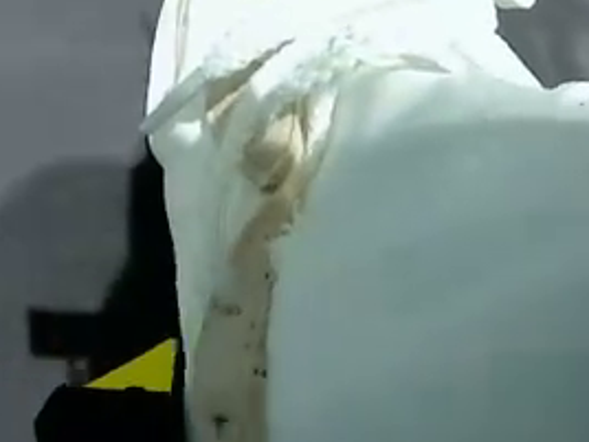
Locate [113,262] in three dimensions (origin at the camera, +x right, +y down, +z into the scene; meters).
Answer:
(-0.060, 0.015, 0.147)

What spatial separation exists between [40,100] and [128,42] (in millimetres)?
37

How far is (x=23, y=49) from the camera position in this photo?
0.14 m

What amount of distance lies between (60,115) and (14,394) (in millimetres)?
104

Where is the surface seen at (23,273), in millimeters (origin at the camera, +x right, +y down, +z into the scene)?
(-92, 20, 140)

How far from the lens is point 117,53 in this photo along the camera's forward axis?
14.6 centimetres

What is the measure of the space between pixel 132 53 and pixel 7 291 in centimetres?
9.5

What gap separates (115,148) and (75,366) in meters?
0.08

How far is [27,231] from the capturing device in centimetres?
14.0

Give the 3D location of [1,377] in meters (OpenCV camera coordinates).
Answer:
(-0.103, 0.060, 0.137)

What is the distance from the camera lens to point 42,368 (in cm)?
14.1

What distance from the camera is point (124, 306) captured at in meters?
0.15

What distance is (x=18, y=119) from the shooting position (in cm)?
13.8

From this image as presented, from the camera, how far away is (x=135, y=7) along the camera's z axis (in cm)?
14.7

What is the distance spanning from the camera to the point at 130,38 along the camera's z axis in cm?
14.7

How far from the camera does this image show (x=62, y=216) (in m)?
0.14
